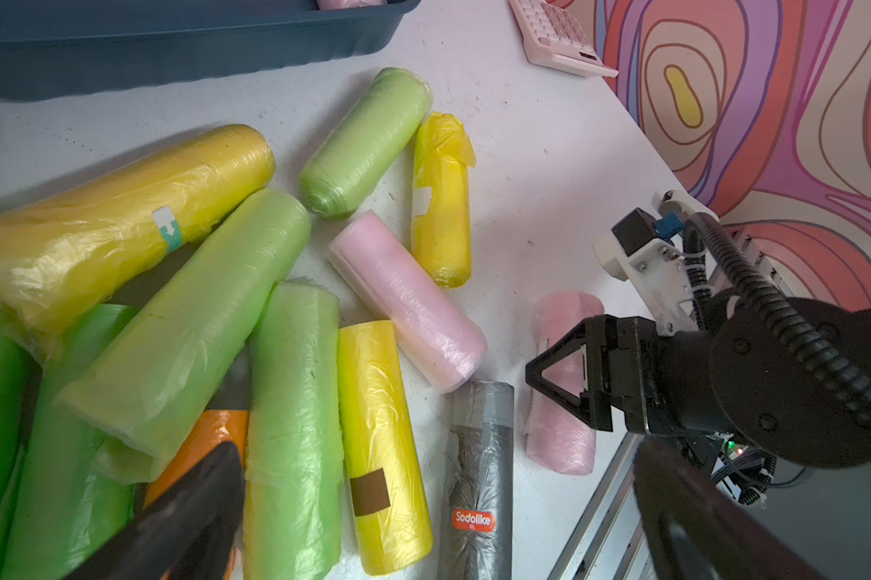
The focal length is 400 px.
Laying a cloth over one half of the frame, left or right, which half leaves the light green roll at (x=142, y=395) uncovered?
Right.

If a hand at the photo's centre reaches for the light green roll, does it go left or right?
Left.

